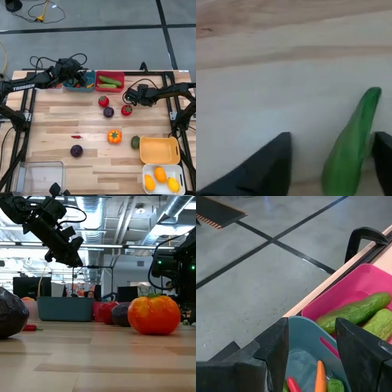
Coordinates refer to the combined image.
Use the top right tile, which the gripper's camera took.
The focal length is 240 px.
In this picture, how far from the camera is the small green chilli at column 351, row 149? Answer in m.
0.100 m
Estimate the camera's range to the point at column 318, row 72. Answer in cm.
12.1 cm
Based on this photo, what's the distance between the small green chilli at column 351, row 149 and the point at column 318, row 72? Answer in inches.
1.6 in
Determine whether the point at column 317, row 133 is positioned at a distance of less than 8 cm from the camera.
Nope
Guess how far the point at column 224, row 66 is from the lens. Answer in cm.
12.7 cm
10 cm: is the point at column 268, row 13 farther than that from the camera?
Yep
